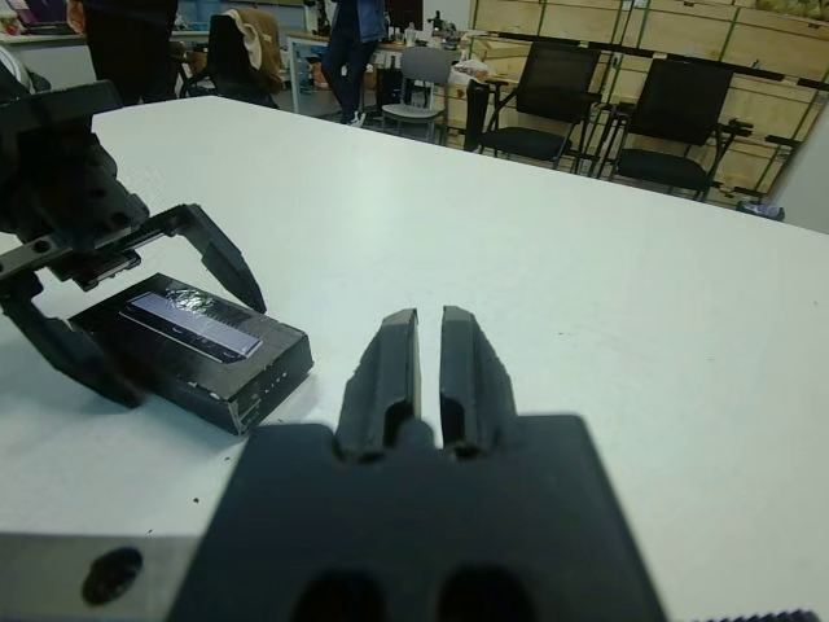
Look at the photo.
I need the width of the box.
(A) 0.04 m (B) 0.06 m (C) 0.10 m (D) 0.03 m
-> B
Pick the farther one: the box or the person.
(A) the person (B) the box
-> A
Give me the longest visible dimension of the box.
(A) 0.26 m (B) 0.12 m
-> B
